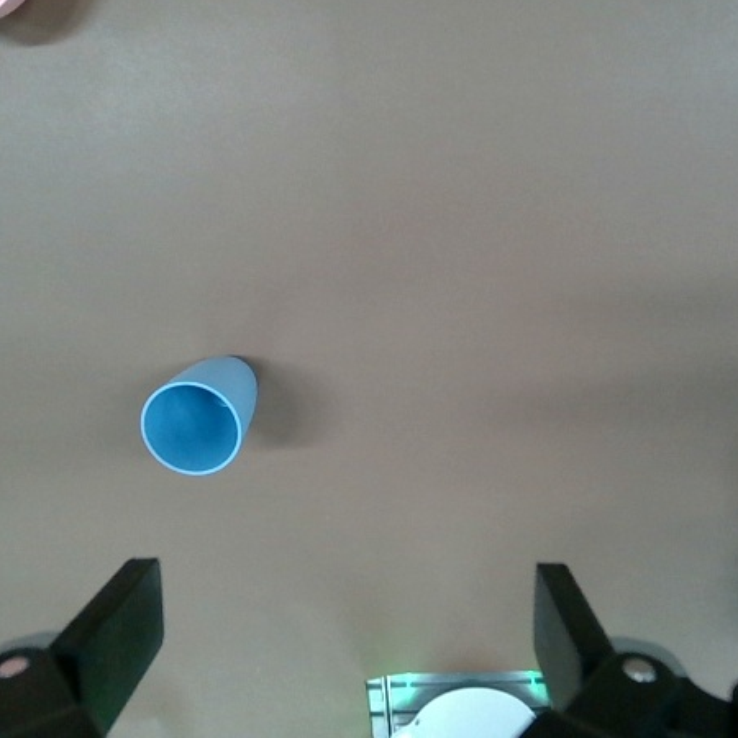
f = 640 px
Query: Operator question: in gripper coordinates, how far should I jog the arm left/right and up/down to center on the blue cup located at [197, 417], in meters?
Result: 0.16 meters left, then 0.05 meters down
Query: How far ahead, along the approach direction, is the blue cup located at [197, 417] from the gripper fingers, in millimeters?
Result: 387 millimeters
